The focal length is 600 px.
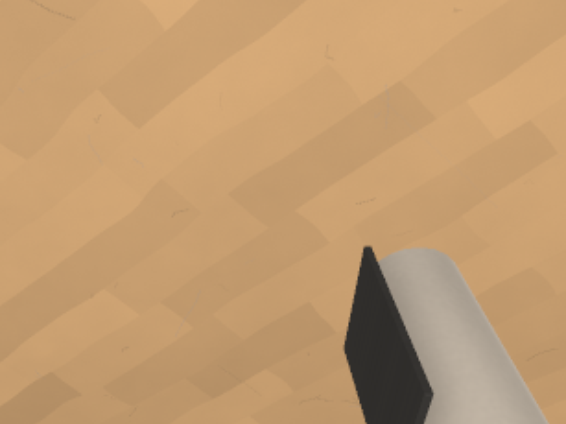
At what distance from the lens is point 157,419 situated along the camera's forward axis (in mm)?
367

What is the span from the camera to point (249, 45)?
0.754ft

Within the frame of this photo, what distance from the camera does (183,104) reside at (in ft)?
0.791

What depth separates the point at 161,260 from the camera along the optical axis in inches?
11.48

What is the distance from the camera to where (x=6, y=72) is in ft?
0.724
